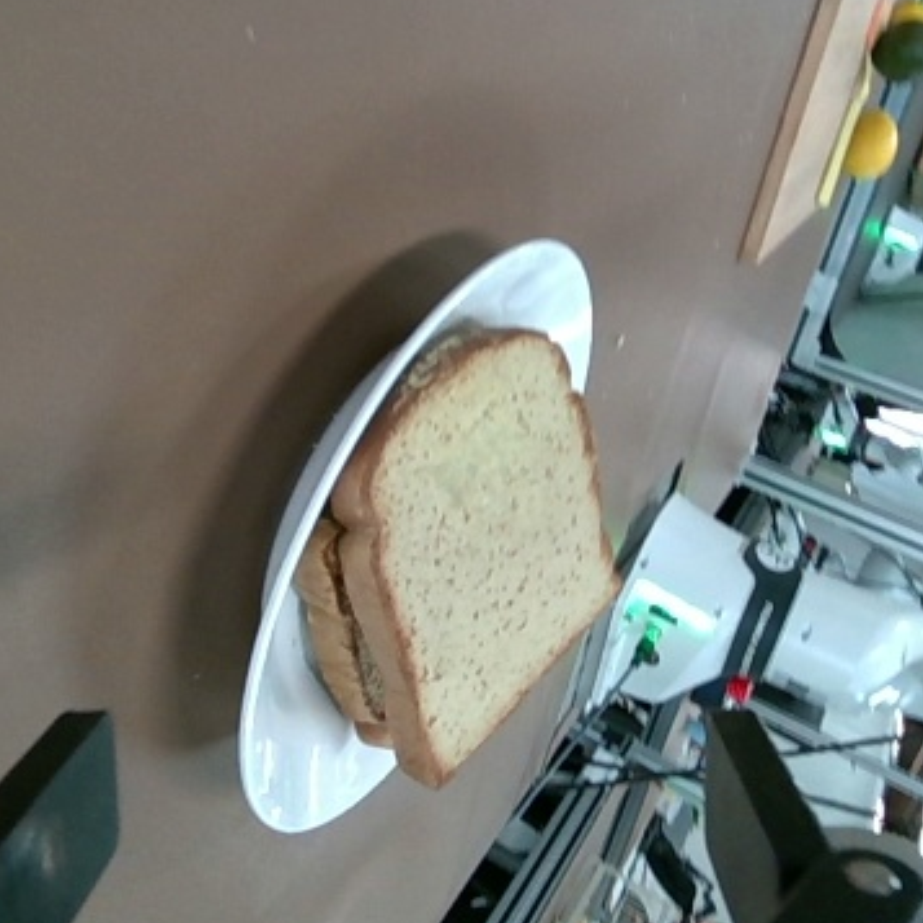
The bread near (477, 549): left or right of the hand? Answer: Right.
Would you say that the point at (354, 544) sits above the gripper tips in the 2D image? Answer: Yes.
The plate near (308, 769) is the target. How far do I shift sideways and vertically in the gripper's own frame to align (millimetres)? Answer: 48 millimetres to the left, then 100 millimetres down.
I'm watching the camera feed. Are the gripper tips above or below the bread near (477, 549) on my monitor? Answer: Below.
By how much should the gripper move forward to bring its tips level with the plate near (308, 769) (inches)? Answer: 7.0 inches.
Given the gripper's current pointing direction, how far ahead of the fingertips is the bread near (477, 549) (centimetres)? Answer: 17.2 centimetres.
